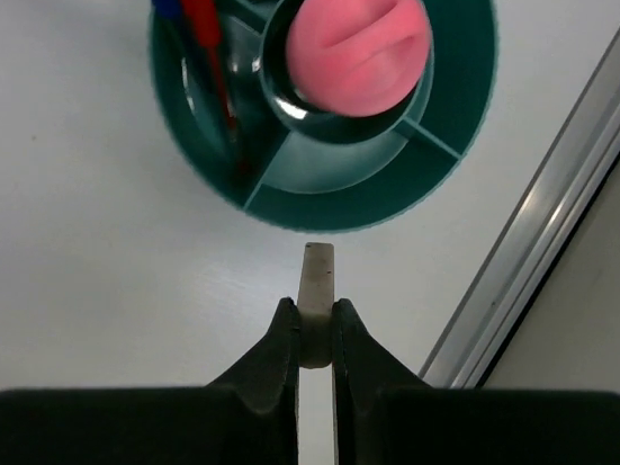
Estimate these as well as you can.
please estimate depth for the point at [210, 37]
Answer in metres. ~0.183 metres.
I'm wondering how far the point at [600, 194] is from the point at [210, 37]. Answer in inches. ~14.1 inches.
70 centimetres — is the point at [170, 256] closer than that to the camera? Yes.
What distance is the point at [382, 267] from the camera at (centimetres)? ~32.6 centimetres.
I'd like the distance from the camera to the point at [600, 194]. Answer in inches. ~14.9 inches.
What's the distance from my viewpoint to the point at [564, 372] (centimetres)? ~34.5 centimetres.
